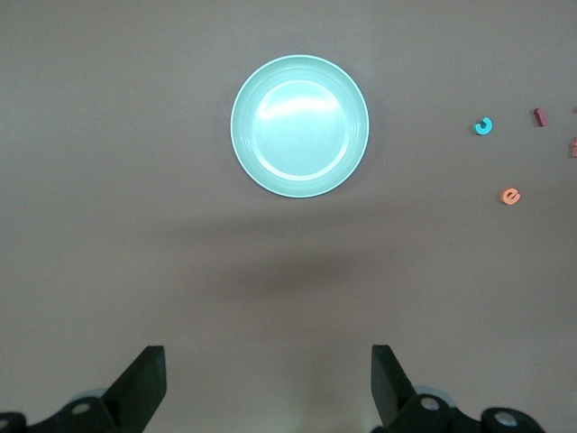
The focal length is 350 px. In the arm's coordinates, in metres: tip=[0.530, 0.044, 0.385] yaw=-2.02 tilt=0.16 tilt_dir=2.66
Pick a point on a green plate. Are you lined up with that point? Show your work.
Green plate: pixel (299, 121)
Spot straight below the gripper: (285, 198)
Gap right in the picture ≈ 0.024 m
Gap up in the picture ≈ 0.115 m
Picture right, in the arm's axes = (cos(yaw), sin(yaw)) = (cos(-2.02), sin(-2.02)) = (-0.434, -0.901)
Picture up, in the arm's axes = (-sin(yaw), cos(yaw)) = (0.901, -0.434)
Move = gap right × picture right + gap up × picture up = 0.024 × (-0.434, -0.901) + 0.115 × (0.901, -0.434) = (0.093, -0.072) m
Target = tip + move = (0.530, 0.044) + (0.093, -0.072) = (0.623, -0.028) m
Length of the move = √(0.093² + (-0.072)²) = 0.118 m
Lined up (within 0.02 m)? 0.118 ≥ 0.02, so no
